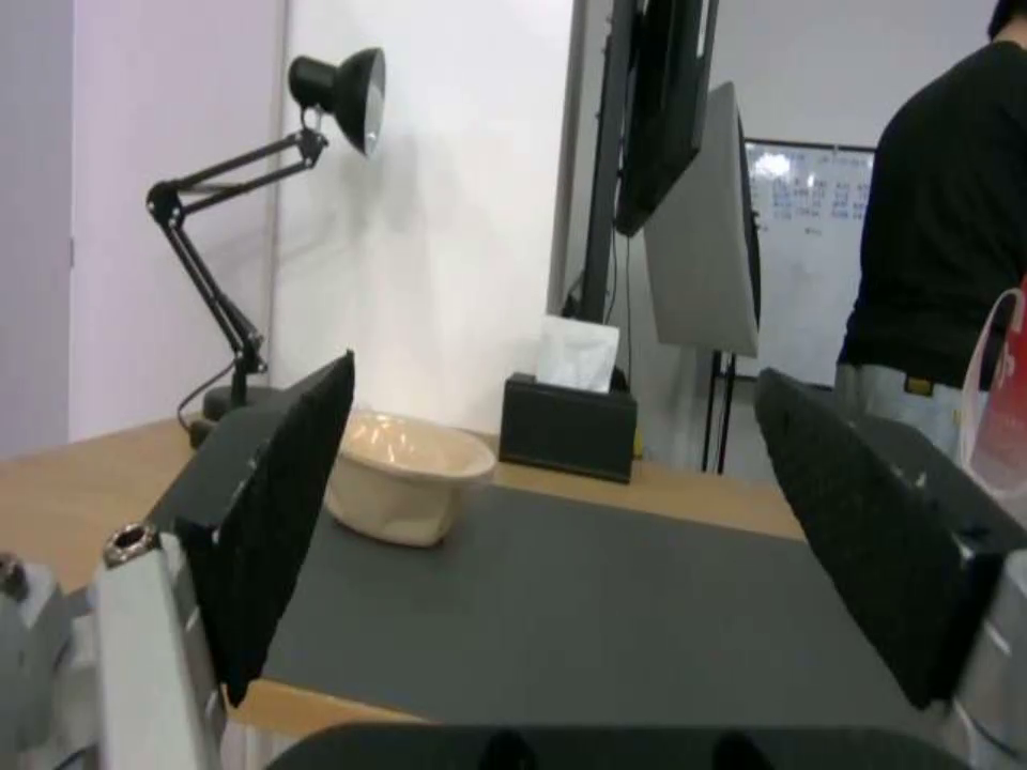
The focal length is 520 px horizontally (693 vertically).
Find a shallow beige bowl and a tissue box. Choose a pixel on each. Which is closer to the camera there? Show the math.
Shallow beige bowl: at (404, 472), depth ≈ 43.6 cm
Tissue box: at (562, 429), depth ≈ 78.1 cm
Depths: 43.6 < 78.1
Closer: shallow beige bowl
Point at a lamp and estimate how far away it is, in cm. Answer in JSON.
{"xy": [348, 92], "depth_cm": 78.5}
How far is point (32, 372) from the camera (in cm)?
96.7
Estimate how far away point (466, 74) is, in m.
0.939
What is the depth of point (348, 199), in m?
0.982
